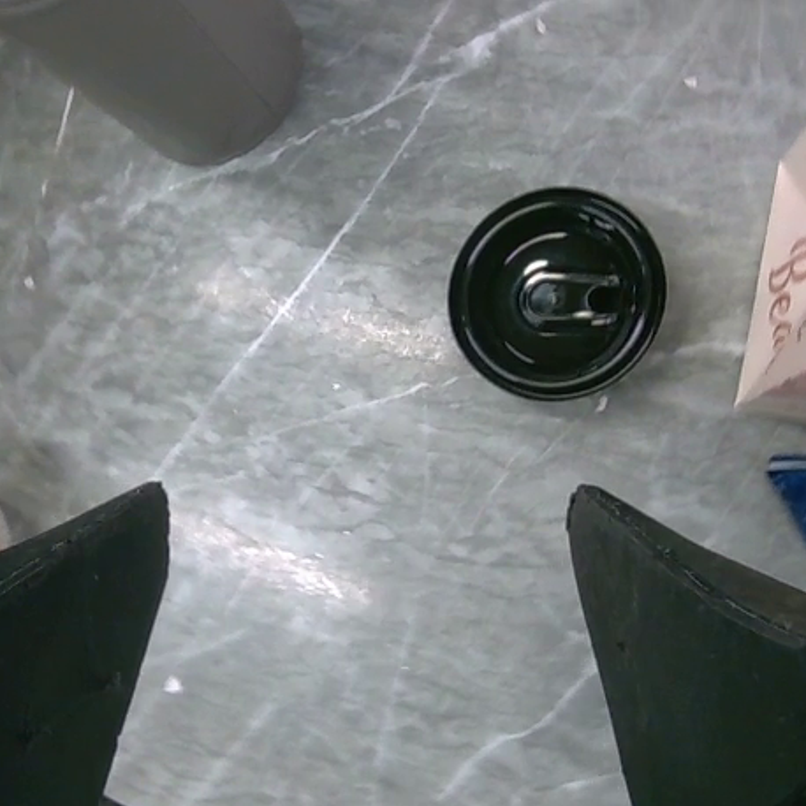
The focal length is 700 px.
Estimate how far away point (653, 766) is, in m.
0.102
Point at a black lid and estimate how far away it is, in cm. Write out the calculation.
Pixel: (558, 282)
Edges: (449, 293), (666, 293)
Size in the image = 666 - 449 = 217 px
Physical size ≈ 8.9 cm
Depth = focal length * physical size / size in the image = 700 * 8.9 / 217 = 28.7 cm
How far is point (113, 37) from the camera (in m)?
0.268
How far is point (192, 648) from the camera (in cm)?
36.6
